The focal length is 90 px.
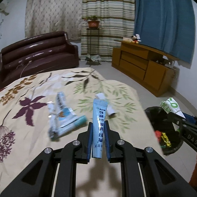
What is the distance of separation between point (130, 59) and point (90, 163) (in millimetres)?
1784

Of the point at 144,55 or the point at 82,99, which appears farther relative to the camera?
the point at 144,55

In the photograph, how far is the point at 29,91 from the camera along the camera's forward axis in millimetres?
287

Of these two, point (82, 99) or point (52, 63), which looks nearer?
point (82, 99)

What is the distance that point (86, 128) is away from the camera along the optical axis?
0.19m

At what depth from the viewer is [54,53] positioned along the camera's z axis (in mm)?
1898

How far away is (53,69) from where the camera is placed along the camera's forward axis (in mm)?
1711

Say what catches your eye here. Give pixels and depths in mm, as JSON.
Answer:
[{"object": "dark brown sofa", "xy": [36, 53], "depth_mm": 1661}, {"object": "light blue tube", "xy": [99, 119], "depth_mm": 117}, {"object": "floral tablecloth", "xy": [21, 121], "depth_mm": 182}, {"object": "white tube", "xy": [110, 110], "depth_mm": 218}, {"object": "wooden cabinet", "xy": [144, 66], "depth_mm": 1352}, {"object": "bin", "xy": [156, 116], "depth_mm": 400}]

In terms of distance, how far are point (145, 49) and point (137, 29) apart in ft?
3.10

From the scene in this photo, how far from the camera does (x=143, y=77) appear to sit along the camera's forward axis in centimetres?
144.0

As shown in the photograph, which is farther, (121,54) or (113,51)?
(113,51)

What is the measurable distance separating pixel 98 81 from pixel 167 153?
384mm

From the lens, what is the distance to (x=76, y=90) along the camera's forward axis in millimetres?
295

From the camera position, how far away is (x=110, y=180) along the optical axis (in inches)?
4.21

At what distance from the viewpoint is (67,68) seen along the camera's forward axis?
1938mm

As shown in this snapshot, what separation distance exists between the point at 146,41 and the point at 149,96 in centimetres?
123.6

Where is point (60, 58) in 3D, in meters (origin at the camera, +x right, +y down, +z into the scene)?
(-0.791, -0.842, 1.699)

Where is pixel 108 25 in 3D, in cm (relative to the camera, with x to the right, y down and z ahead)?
(26.1, -186.4, 182.9)
